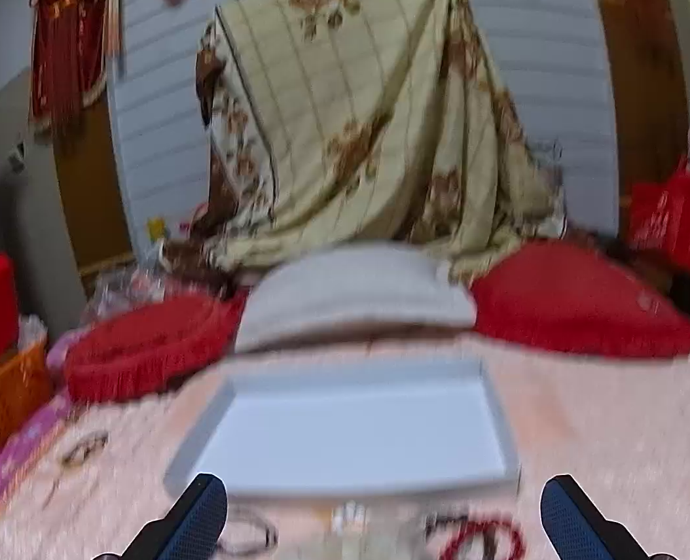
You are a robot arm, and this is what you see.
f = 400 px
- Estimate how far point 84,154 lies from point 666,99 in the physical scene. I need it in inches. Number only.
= 83.3
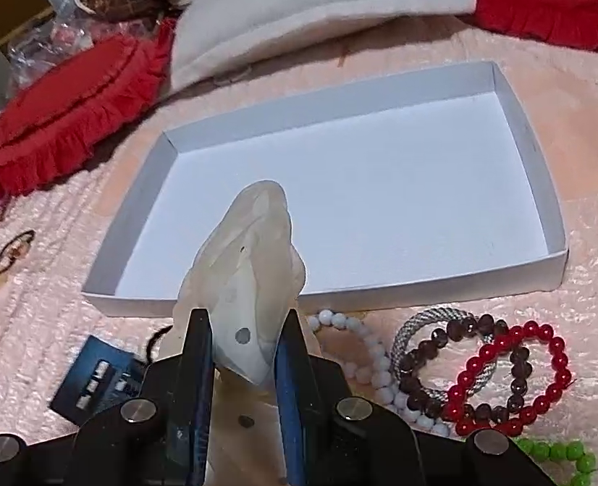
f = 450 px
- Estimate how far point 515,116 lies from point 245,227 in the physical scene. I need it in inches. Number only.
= 10.7
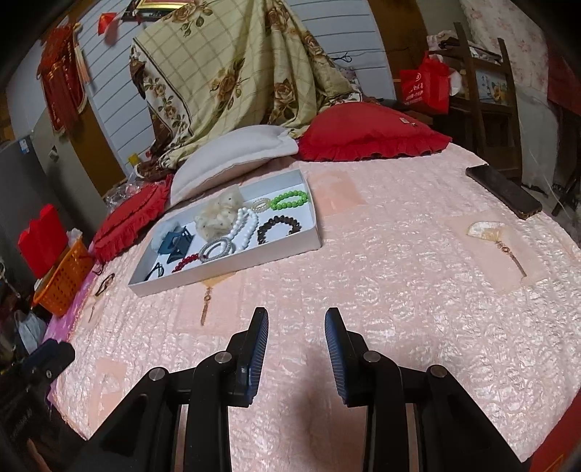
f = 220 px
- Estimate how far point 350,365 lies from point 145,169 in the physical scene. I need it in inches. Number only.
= 49.9
